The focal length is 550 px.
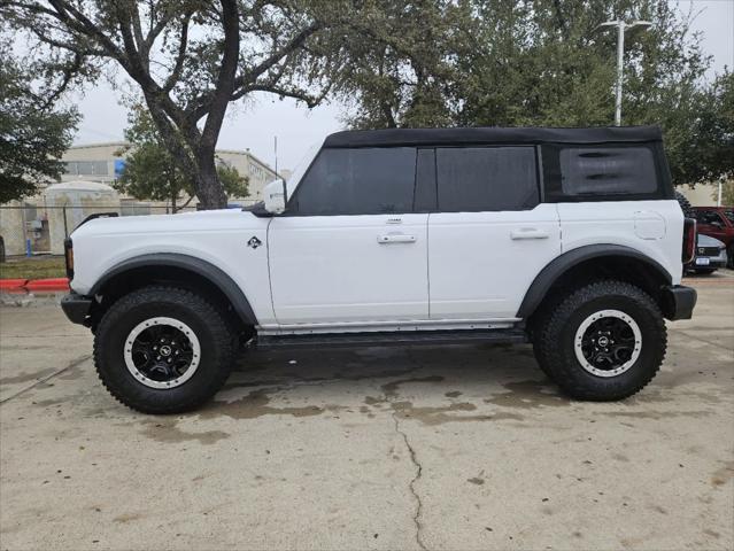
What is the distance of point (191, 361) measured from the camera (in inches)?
155

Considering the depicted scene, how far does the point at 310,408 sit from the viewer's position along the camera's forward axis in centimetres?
406

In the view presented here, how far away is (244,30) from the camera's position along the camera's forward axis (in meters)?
12.5

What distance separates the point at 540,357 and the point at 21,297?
8.72 m

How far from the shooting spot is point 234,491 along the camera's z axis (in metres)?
2.88

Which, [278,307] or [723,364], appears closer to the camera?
[278,307]

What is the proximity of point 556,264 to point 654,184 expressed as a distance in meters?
0.98

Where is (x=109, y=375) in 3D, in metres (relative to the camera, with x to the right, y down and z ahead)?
(-1.80, 0.70, 3.88)

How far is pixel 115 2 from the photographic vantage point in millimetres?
8820

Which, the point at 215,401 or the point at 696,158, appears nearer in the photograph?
the point at 215,401

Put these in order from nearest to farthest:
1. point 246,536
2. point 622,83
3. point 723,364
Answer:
1. point 246,536
2. point 723,364
3. point 622,83

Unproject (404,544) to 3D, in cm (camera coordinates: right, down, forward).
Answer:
(17, 117, 241)

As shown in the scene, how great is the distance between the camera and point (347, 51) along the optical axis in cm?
1284

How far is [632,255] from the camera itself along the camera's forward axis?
3.92 meters

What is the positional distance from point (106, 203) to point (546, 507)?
22146 mm

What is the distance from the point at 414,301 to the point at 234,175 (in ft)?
127

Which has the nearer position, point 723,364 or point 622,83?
point 723,364

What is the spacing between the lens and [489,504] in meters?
2.71

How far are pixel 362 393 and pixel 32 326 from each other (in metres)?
5.38

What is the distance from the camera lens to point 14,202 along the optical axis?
2467 cm

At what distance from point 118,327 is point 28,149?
15835 millimetres

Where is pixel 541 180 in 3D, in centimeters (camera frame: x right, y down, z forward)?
(128, -69, 406)

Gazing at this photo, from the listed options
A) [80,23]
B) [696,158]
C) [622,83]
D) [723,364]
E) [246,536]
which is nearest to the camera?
[246,536]
